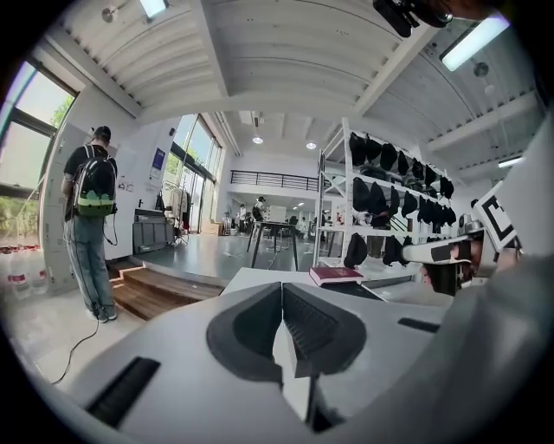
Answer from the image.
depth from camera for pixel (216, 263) 189.9 centimeters.
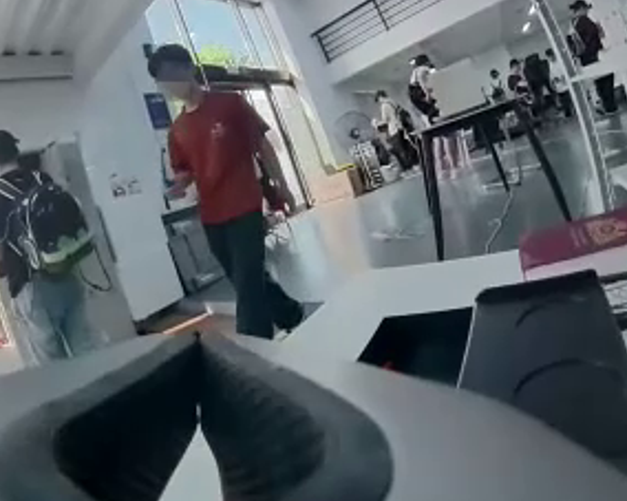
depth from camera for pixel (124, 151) 270.2 centimeters.
